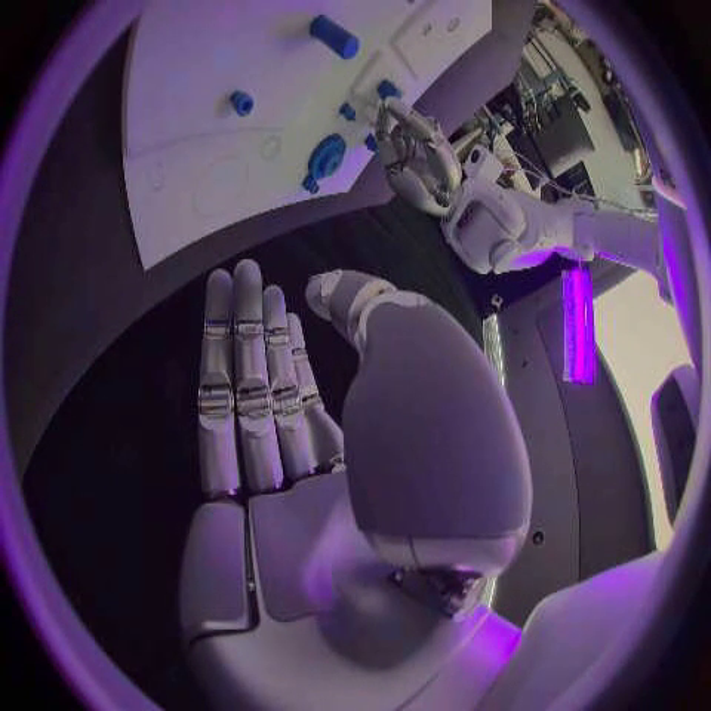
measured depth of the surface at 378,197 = 59.7 centimetres
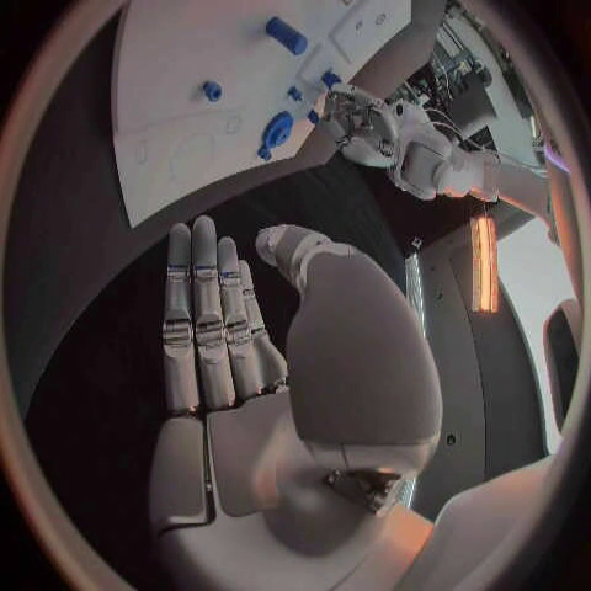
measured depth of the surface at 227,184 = 27.0 centimetres
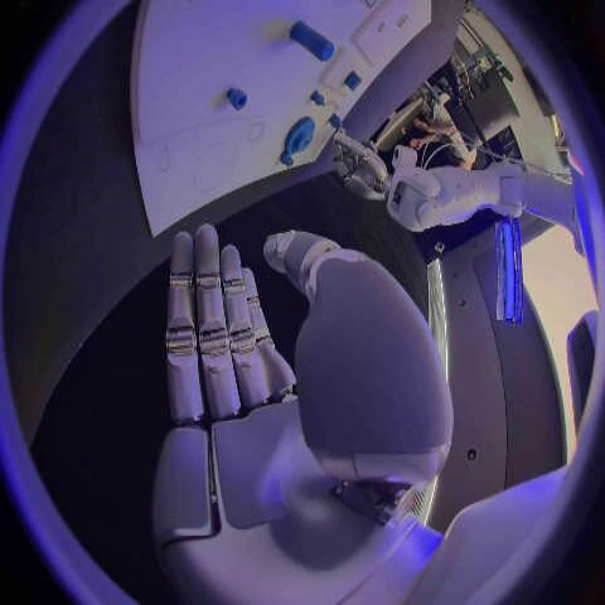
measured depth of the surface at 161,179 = 11.3 centimetres
